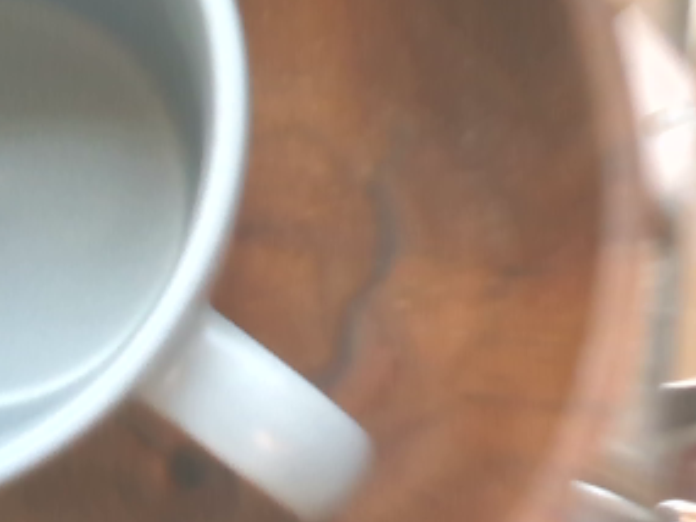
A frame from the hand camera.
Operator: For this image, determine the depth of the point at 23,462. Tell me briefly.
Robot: 15.6 cm from the camera.
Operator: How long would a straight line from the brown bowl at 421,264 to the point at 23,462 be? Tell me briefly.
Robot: Approximately 9.8 cm.
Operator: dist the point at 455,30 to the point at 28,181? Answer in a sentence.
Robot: They're about 7.1 cm apart.
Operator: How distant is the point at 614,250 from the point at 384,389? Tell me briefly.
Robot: Straight line: 5.4 cm.
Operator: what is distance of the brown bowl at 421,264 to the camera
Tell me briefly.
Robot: 24.0 cm.
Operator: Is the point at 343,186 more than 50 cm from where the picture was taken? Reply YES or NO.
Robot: NO
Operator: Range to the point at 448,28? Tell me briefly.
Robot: Depth: 23.2 cm.
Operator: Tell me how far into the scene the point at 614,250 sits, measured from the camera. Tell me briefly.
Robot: Around 20.0 cm.
